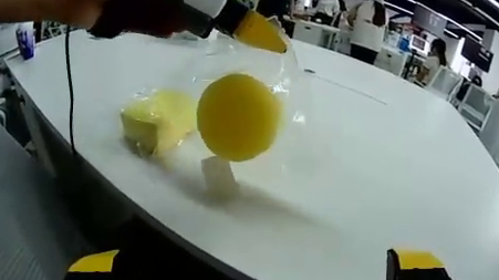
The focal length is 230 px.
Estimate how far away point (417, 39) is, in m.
2.456
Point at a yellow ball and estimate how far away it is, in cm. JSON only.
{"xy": [239, 116], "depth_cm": 20.3}
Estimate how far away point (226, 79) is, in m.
0.202
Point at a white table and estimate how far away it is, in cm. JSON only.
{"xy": [398, 189], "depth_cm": 27.9}
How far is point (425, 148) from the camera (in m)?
0.393
